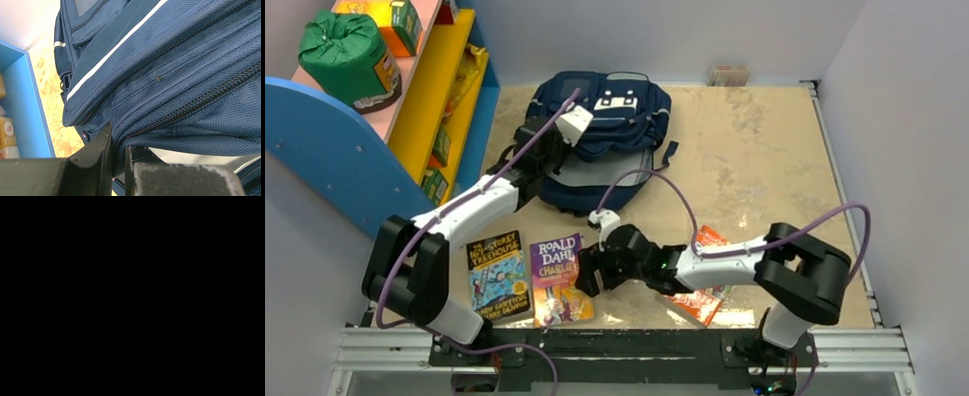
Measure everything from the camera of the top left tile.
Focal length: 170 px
The depth of the bag @ column 183, row 58 is 9.6 cm.
The range from the camera to the point at column 161, row 52 is 10.0 cm.
The distance between the lens and the point at column 217, row 50 is 9.0 cm.
